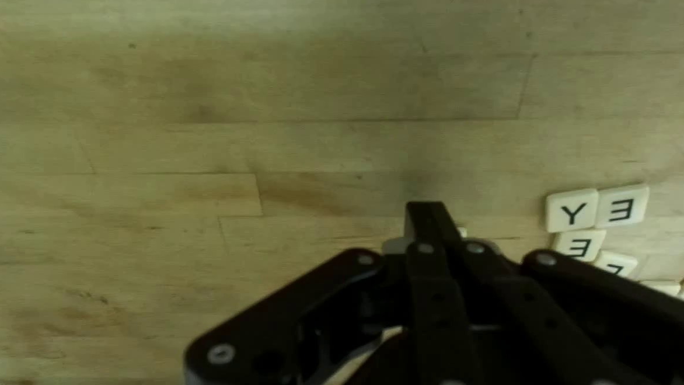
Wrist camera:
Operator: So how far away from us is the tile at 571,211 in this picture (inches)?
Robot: The tile at 571,211 sits about 6.8 in away.
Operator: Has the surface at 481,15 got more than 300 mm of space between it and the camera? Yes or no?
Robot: No
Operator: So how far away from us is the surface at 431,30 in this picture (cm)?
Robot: I'd estimate 13.3 cm.
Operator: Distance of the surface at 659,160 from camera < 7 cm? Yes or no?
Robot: No
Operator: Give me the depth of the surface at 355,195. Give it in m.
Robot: The depth is 0.176 m.
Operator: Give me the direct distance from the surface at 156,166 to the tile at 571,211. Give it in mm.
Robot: Close to 166 mm.
